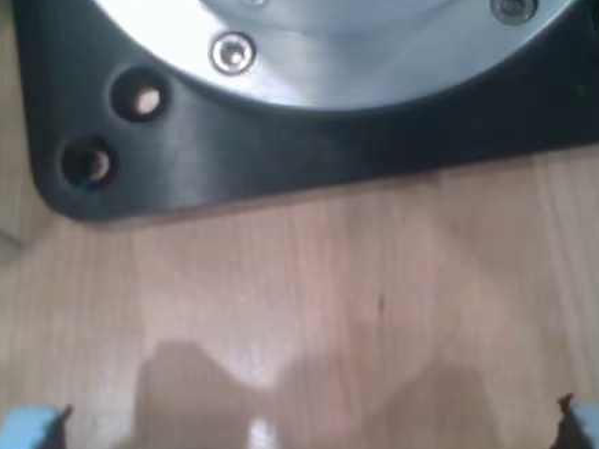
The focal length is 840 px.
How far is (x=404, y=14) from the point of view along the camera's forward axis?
0.123 m

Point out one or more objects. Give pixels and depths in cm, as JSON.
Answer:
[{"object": "black base plate", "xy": [342, 147], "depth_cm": 15.6}]

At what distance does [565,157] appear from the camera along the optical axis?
16.5 cm

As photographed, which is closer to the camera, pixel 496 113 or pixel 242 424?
pixel 496 113

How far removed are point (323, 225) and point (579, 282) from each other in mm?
52

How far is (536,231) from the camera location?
0.165 metres

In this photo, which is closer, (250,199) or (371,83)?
(371,83)

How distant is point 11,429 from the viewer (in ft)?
0.393

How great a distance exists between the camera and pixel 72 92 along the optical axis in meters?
0.176

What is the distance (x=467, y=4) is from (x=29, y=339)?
4.43 inches

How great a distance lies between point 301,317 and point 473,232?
39 mm

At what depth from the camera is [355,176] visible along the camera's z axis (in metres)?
0.167

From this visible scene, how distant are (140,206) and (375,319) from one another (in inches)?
2.09

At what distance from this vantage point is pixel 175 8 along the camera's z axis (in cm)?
15.9

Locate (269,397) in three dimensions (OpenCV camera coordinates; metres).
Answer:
(-0.006, 0.035, 0.171)

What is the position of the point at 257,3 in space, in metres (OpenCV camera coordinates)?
(-0.006, -0.033, 0.124)

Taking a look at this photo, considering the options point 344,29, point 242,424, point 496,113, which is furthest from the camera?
point 242,424

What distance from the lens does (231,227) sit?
174 mm
